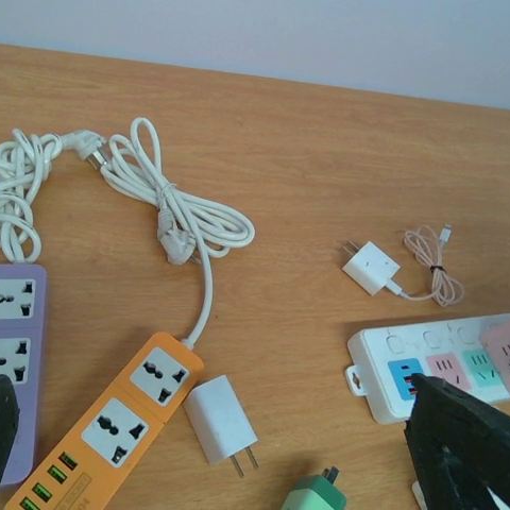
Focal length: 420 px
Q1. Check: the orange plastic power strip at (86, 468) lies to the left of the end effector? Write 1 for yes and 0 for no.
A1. 1

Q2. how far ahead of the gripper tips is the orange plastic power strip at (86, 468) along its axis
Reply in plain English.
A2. In the pointing direction, the distance still to close between the jaws and the orange plastic power strip at (86, 468) is 10.6 cm.

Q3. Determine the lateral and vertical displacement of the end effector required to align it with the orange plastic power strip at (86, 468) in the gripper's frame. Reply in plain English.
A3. In the gripper frame, pointing the fingers straight at the orange plastic power strip at (86, 468) calls for a shift of 8.0 cm left and 16.9 cm down.

